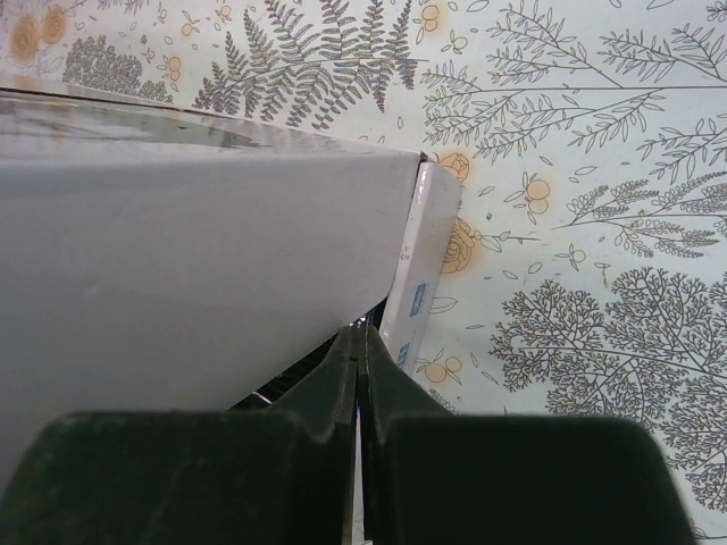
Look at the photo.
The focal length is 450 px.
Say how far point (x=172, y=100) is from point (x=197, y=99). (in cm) 2.4
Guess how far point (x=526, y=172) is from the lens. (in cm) 21.6
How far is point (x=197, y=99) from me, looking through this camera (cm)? 29.9
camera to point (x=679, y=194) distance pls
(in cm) 19.0
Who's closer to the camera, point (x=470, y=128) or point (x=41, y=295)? point (x=41, y=295)
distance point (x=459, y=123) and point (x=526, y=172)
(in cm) 4.3
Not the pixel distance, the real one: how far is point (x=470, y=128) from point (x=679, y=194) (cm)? 9.8
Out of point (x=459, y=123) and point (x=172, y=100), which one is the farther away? point (x=172, y=100)
